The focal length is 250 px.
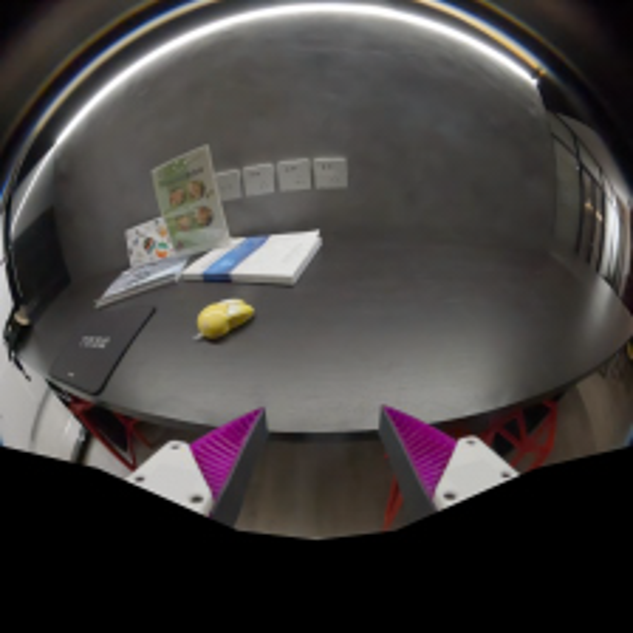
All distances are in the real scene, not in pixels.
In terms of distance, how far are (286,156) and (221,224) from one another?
0.266 metres

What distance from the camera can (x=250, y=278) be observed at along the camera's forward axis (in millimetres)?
495

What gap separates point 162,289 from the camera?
0.526m

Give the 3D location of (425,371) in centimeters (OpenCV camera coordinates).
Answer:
(13.6, 7.0, 28.5)

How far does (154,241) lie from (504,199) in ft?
3.990

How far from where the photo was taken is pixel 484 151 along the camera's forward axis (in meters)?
0.502

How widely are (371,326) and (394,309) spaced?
0.062 m

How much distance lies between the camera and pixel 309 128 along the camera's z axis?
21.00 inches

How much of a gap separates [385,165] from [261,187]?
363mm

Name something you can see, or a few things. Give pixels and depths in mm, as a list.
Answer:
- yellow mouse [224,320]: 360 mm

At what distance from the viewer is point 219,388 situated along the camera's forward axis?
28.4 centimetres

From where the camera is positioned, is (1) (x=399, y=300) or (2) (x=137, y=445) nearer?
(1) (x=399, y=300)

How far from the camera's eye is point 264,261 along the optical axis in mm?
533

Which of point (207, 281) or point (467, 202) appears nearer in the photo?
point (207, 281)

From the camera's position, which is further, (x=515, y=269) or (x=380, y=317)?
(x=515, y=269)

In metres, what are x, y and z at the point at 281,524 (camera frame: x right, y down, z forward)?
(-0.177, 1.027, 0.869)

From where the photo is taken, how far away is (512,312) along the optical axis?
0.364 m

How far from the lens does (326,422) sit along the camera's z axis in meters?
0.242
